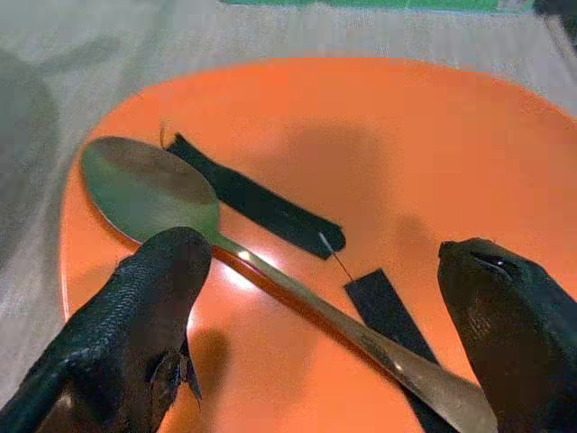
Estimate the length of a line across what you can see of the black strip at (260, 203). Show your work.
Physical size: about 9.3 cm
Opposite edges: (166, 149), (341, 249)
Size in the image = sqrt((341 - 166)^2 + (249 - 149)^2) = 202 px
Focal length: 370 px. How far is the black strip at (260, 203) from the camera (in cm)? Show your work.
Distance from the camera = focal length * physical size / size in the image = 370 * 9.3 / 202 = 17.0 cm
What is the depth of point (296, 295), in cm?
14.1
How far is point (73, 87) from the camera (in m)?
0.203
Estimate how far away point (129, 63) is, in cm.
21.2
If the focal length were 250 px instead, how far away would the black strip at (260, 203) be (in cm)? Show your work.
Distance from the camera = focal length * physical size / size in the image = 250 * 9.3 / 202 = 11.5 cm
